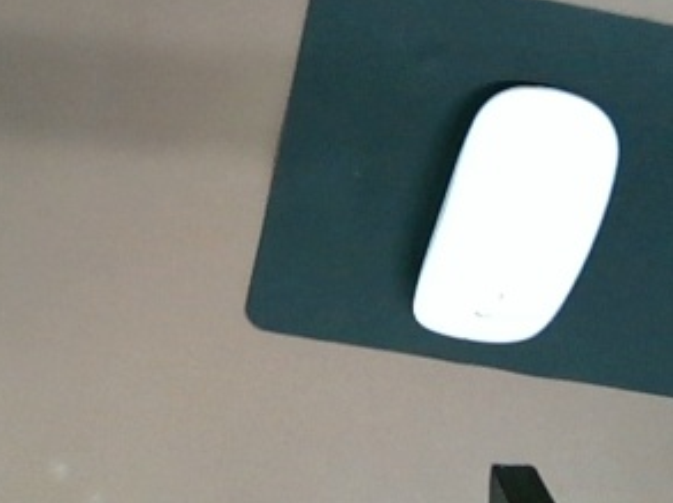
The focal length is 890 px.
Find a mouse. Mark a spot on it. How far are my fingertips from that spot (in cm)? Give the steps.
Where the fingertips would meet: at (231, 484), depth ≈ 16.4 cm
Mouse: at (513, 214), depth ≈ 33.0 cm
Ahead = object depth - fingertip depth = 33.0 - 16.4 = 16.6 cm
Right of the fingertips ≈ 9.4 cm
Down from the fingertips ≈ -3.7 cm
Distance = √(ahead² + right² + down²) = √(16.6² + 9.4² + (-3.7)²) = 19.4 cm
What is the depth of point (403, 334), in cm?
37.9
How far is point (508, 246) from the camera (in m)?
0.335
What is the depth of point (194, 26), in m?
0.320
